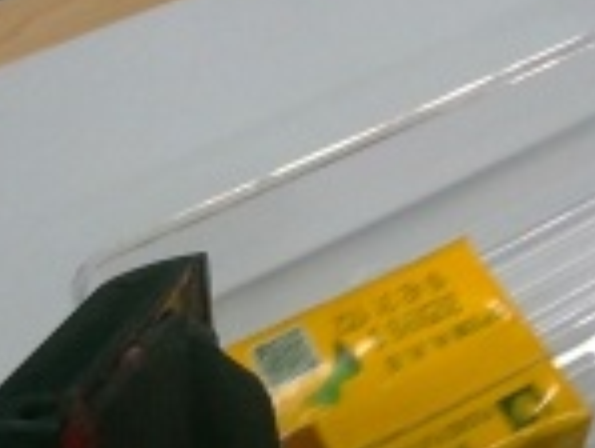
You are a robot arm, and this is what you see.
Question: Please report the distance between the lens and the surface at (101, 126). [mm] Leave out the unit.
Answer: 354

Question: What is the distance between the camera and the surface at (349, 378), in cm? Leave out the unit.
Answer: 14

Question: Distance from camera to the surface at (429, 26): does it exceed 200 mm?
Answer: yes

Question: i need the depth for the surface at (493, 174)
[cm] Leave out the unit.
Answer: 31

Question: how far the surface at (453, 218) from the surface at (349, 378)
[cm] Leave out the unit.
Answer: 17

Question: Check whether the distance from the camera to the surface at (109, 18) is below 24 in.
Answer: yes

